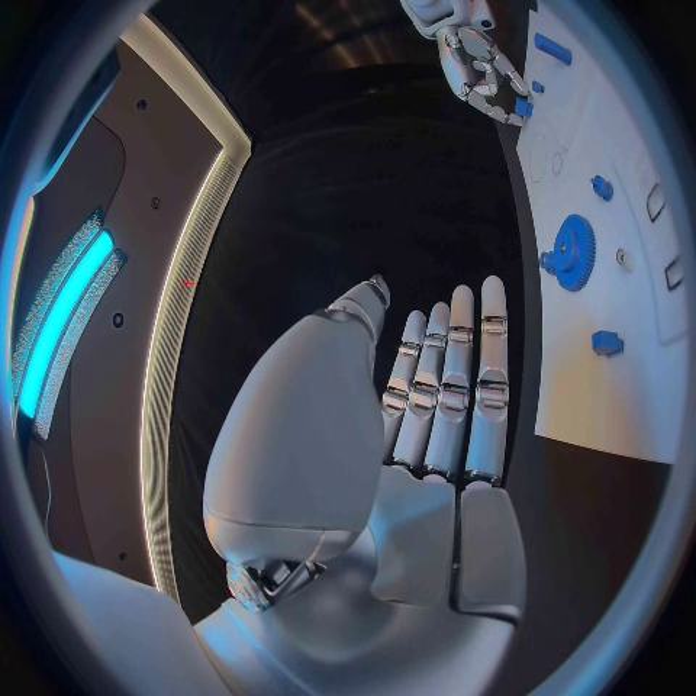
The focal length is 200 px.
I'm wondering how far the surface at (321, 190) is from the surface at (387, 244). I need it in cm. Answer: 42.9 centimeters.
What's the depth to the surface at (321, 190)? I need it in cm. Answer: 78.0 centimeters.
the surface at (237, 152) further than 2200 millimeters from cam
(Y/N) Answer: N.
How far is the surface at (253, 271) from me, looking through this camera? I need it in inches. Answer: 33.0 inches.
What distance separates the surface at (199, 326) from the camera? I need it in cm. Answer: 94.8 centimeters.
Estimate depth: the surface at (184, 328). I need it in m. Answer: 1.027 meters.
